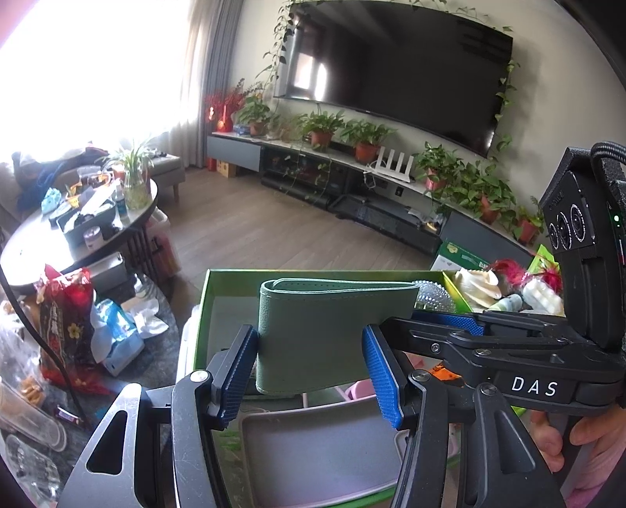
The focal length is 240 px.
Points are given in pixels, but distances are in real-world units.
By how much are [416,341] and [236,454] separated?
0.139 meters

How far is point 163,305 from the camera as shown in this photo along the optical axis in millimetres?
448

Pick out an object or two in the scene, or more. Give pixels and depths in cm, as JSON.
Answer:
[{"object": "green fold-over wallet", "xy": [333, 336], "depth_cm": 11.7}, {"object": "green-rimmed box", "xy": [205, 313], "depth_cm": 17.9}]

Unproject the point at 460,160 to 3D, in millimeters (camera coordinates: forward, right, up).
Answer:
(1083, 849, 608)

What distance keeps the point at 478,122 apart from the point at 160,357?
172.4 centimetres

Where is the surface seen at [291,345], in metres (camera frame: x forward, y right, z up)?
(0.112, -0.010, -0.038)

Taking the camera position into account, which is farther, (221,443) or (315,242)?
(315,242)

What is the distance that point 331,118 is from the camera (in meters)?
1.352

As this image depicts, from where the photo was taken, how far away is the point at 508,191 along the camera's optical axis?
0.914 meters

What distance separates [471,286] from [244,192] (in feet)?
5.682

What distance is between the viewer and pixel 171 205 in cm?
144.4

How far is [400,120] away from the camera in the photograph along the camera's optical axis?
1.229m

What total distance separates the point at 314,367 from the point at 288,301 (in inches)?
1.57

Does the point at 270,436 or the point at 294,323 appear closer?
the point at 294,323

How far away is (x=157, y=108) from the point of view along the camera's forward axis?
56.67 inches

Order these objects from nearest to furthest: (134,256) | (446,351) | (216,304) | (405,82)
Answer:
1. (446,351)
2. (216,304)
3. (134,256)
4. (405,82)

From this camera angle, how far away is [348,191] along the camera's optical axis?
151.1 cm

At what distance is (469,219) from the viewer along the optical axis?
1.101 m
